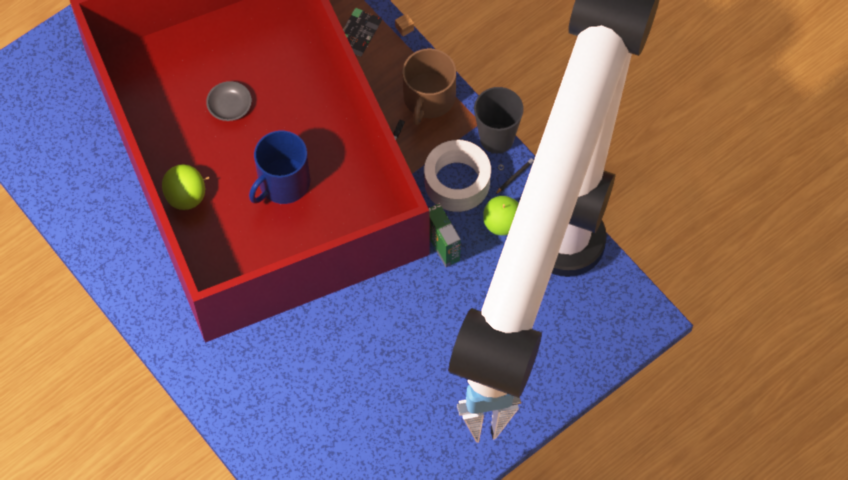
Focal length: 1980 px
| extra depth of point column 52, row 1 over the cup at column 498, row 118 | 1.14 m. |
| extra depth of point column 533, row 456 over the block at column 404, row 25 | 0.59 m. |
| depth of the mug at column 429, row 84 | 3.43 m. |
